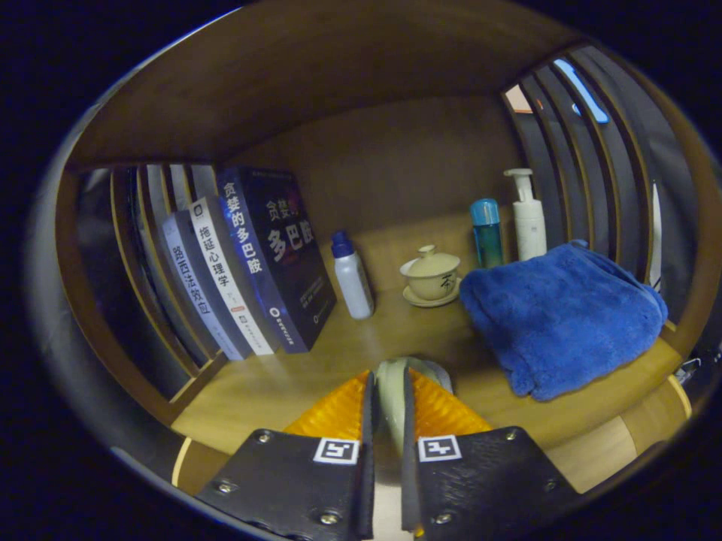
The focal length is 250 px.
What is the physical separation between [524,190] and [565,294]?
0.19 metres

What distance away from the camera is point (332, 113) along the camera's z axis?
332mm

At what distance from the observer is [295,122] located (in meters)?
0.34

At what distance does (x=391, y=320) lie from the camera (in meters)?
0.31

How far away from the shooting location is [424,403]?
0.09 meters

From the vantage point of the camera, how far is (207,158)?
343mm

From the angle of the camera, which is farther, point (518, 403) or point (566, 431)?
point (518, 403)

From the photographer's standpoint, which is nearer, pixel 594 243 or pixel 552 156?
pixel 594 243

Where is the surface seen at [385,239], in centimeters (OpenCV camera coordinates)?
(3.9, -5.8, 39.4)

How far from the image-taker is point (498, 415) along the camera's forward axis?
0.13m

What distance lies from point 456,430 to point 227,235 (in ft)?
1.00

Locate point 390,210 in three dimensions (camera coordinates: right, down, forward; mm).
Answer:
(45, -109, 378)

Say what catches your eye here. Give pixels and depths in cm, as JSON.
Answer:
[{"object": "small white bottle", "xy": [353, 276], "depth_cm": 32.1}, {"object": "folded blue towel", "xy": [562, 315], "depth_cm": 13.8}, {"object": "lidded teacup", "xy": [432, 275], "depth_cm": 28.2}, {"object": "teal bottle", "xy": [487, 233], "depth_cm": 27.9}, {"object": "wooden tabletop", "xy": [265, 391], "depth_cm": 22.8}, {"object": "white pump bottle", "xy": [528, 218], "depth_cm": 27.2}]

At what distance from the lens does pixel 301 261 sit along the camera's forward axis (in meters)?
0.34

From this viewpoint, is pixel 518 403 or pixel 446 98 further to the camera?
pixel 446 98

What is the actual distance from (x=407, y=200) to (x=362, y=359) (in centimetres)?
27.4

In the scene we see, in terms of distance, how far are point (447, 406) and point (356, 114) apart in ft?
1.44

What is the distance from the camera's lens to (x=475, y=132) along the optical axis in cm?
31.1
